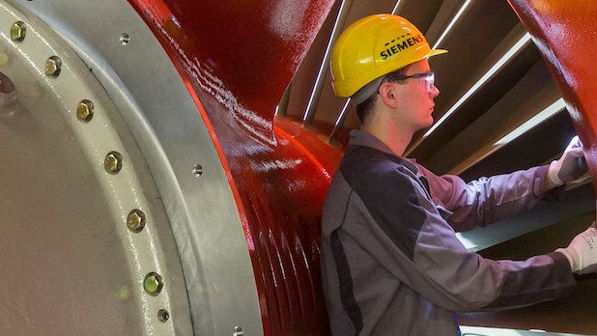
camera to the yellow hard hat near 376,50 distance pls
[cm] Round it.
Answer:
334cm
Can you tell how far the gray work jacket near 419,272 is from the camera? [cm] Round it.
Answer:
303cm
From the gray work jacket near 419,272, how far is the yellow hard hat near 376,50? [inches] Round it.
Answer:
24in
